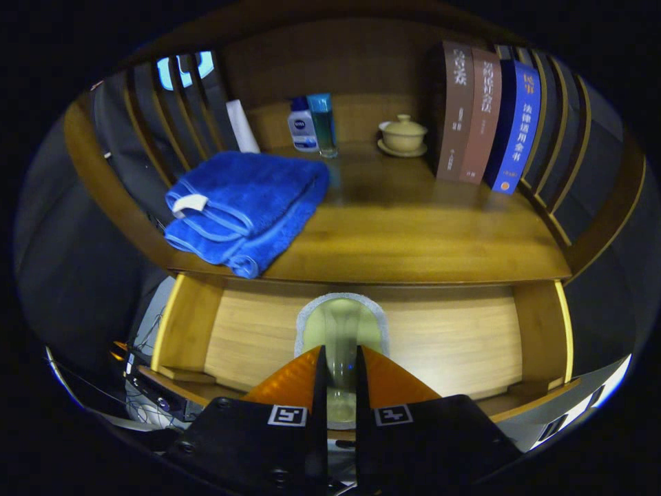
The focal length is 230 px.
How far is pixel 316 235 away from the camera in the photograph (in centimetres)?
25.4

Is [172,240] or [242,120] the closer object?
[172,240]

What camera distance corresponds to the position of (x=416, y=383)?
0.079 meters

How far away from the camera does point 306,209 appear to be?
0.266 metres

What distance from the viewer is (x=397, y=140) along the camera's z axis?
30.9cm

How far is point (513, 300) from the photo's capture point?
25.9cm

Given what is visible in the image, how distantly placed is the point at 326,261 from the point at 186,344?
9.38 inches

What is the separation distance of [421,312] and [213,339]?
1.048 ft

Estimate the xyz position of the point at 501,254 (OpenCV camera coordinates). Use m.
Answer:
(0.190, 0.006, 0.199)

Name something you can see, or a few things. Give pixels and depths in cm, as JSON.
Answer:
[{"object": "white bottle", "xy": [301, 125], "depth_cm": 34.3}, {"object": "folded blue towel", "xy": [244, 207], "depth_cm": 21.6}, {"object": "wooden drawer", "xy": [449, 344], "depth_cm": 24.9}, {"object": "countertop", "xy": [421, 241], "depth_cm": 22.8}, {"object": "saucer", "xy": [409, 154], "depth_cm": 32.7}]

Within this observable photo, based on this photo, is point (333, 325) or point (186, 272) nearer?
point (333, 325)

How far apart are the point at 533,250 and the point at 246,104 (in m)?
0.557

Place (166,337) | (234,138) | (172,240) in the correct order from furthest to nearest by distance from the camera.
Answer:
1. (234,138)
2. (172,240)
3. (166,337)

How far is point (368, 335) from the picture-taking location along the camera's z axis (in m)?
0.145

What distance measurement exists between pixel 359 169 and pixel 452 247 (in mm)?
202

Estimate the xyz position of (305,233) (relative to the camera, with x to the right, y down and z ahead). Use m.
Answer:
(-0.029, -0.020, 0.260)

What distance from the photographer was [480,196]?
0.854 feet

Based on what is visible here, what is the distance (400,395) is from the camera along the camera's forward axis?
70mm
